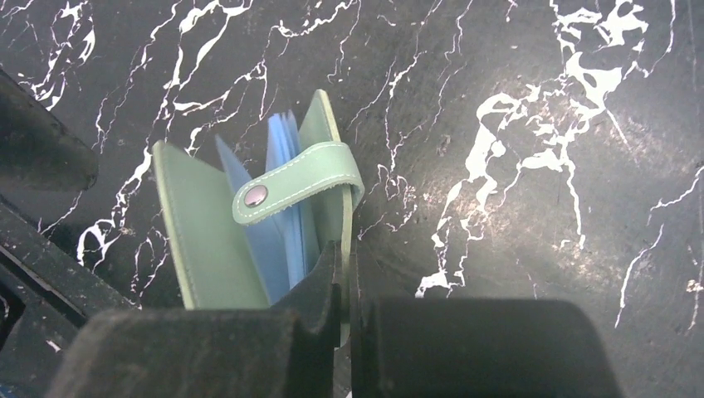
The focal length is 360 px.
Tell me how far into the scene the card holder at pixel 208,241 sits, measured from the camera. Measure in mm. Depth: 145 mm.
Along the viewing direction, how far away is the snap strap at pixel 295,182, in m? About 0.127 m.
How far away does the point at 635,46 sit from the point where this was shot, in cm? About 18.6 cm.
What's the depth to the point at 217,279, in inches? Approximately 5.4 in.
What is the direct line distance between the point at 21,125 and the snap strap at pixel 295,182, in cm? That's roughly 8.8 cm.
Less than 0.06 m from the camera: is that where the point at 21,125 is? no
